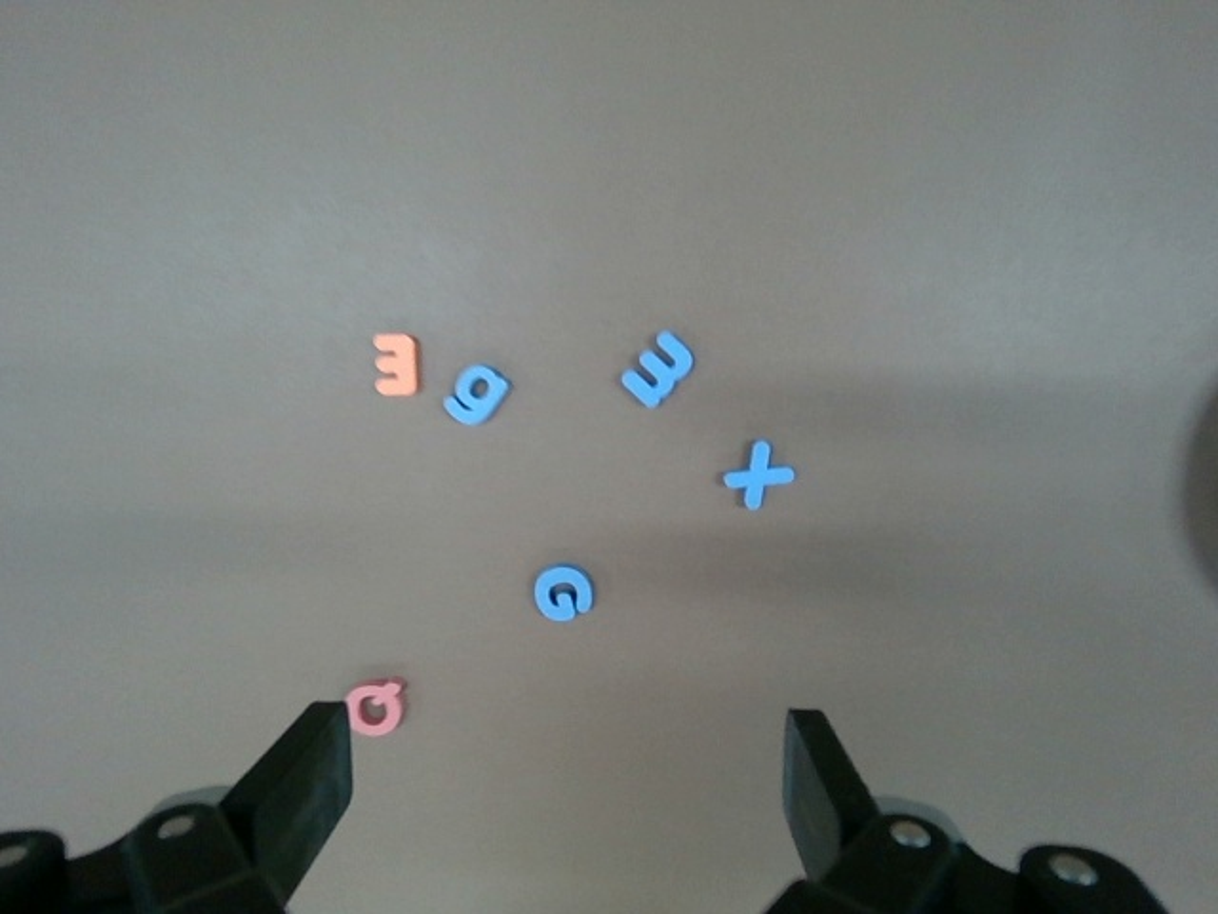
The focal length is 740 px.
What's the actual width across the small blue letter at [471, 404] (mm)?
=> 25 mm
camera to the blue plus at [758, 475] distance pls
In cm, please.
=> 40.4 cm
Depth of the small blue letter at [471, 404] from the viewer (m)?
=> 0.397 m
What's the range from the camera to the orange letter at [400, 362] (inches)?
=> 15.5 in
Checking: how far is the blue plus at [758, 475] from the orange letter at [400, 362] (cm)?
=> 20.2 cm
